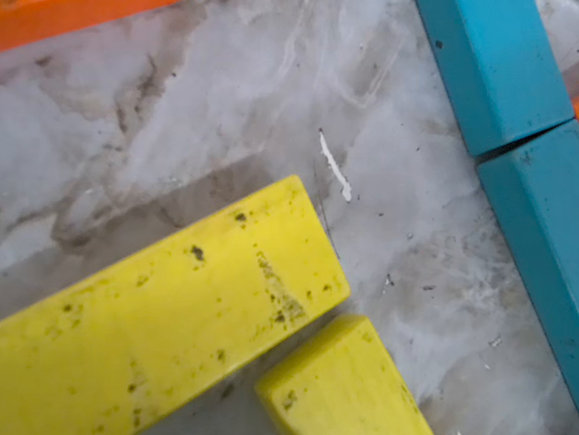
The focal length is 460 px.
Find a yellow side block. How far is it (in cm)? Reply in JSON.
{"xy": [4, 412], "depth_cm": 7.8}
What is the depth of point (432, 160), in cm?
13.3
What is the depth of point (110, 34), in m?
0.11
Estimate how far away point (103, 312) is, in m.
0.09
